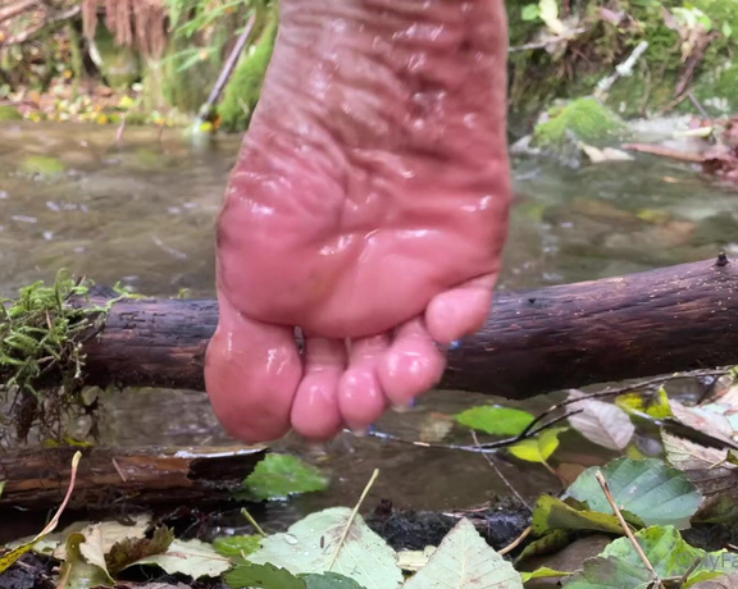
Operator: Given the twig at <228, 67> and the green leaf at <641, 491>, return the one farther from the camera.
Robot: twig
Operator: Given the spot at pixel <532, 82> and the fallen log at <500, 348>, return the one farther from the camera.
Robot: spot at pixel <532, 82>
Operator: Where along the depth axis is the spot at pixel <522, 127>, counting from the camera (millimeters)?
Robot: 1598
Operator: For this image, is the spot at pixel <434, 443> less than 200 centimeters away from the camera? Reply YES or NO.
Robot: YES
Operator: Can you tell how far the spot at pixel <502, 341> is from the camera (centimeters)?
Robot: 72.1
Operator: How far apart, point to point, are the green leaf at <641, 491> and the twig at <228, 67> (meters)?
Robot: 1.196
